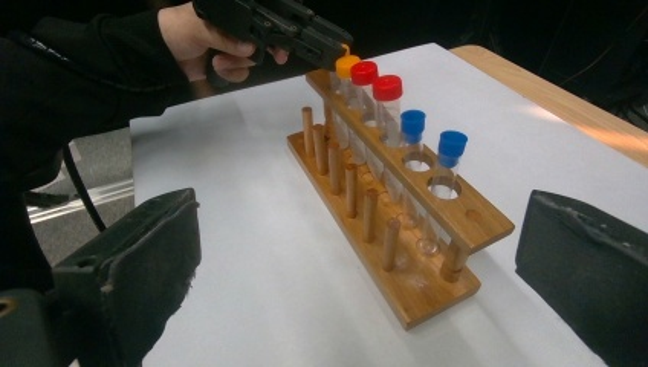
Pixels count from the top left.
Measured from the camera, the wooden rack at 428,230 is 10 inches away.
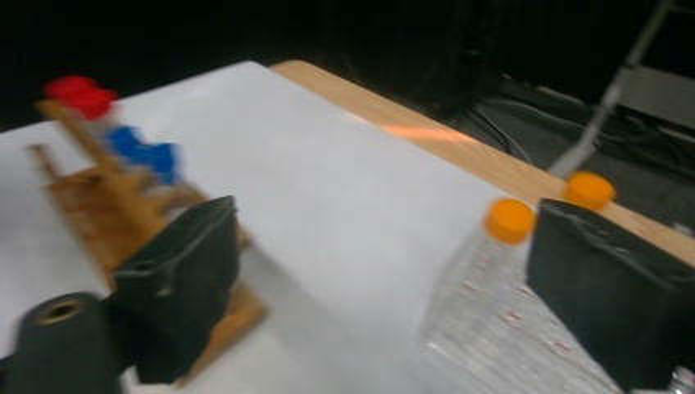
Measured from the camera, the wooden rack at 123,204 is 8 inches away.
